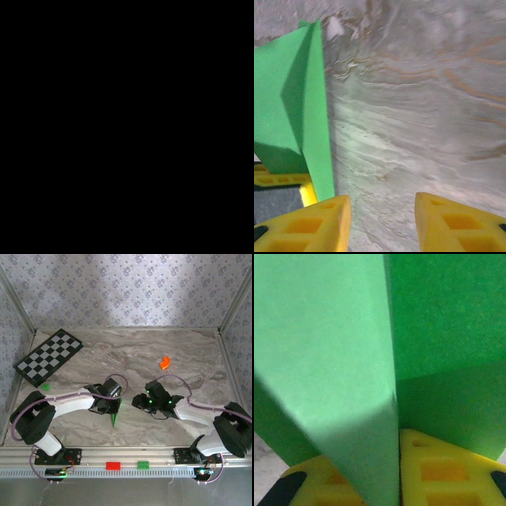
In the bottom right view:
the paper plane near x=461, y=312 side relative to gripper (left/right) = Right
